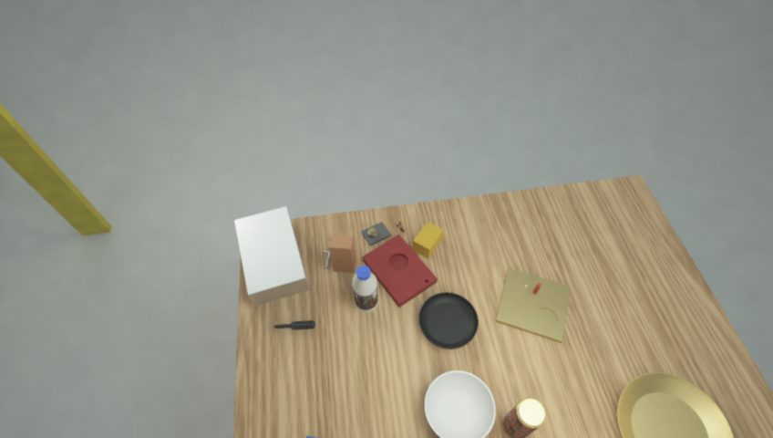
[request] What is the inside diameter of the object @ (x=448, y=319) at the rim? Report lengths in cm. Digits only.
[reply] 13
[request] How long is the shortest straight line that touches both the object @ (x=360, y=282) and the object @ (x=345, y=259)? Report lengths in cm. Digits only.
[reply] 6
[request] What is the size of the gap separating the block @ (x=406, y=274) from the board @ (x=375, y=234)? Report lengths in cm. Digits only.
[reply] 2
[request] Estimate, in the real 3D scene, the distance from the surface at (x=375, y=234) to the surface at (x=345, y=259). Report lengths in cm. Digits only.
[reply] 13
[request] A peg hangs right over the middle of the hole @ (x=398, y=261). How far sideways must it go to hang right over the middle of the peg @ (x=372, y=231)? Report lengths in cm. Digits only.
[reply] 11
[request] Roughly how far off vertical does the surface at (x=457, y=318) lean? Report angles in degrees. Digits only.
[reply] 90
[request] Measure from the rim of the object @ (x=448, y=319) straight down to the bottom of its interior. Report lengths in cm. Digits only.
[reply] 2
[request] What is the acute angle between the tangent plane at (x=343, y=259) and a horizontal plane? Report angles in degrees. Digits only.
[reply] 90
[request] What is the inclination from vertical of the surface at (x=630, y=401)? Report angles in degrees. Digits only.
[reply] 61
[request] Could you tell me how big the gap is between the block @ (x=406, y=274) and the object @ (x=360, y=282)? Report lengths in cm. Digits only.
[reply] 3
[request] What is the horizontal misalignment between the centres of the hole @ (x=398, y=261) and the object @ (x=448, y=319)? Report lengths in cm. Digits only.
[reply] 19
